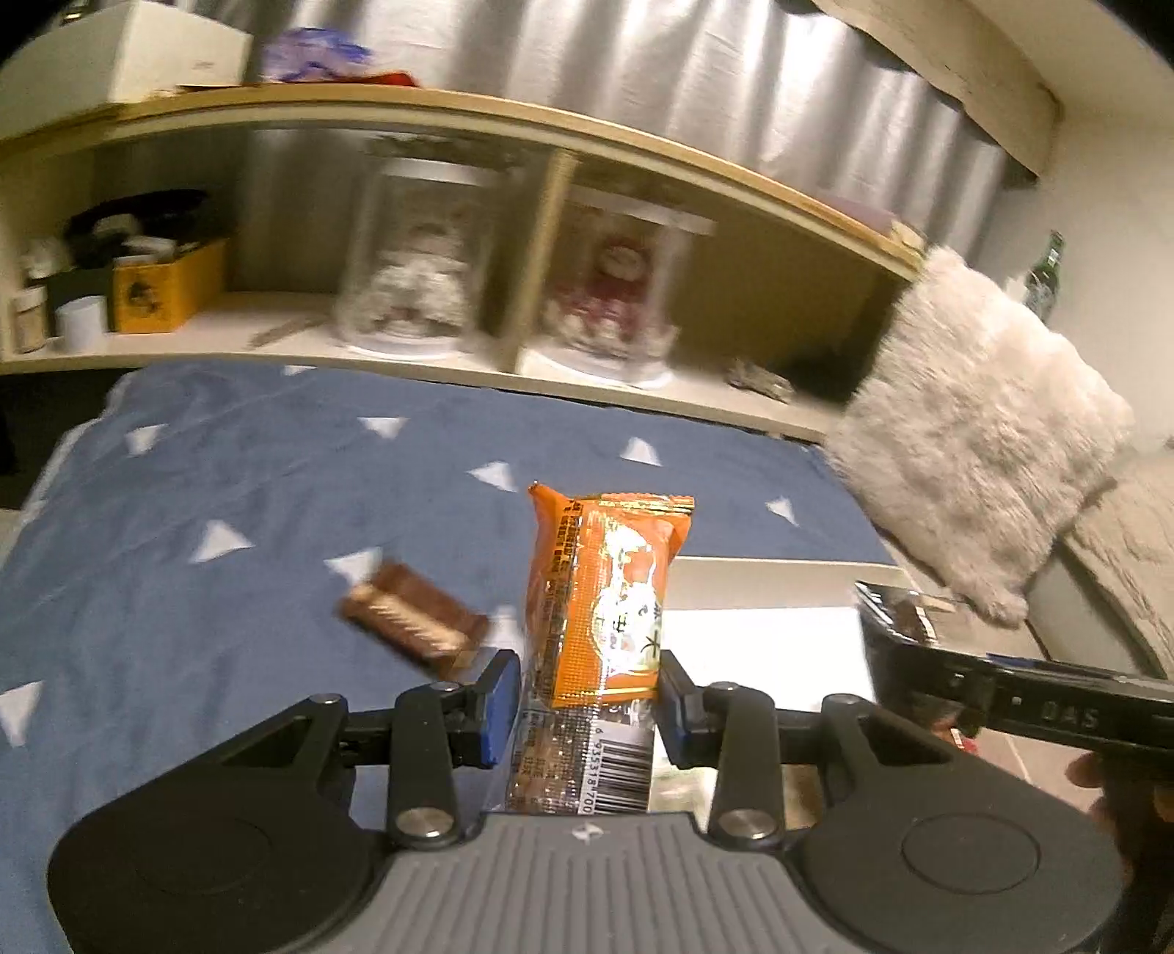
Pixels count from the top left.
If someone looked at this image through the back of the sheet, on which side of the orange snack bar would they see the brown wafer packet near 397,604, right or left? right
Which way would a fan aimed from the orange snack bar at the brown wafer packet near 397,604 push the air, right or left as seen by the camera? left
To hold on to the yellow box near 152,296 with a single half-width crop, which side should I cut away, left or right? right
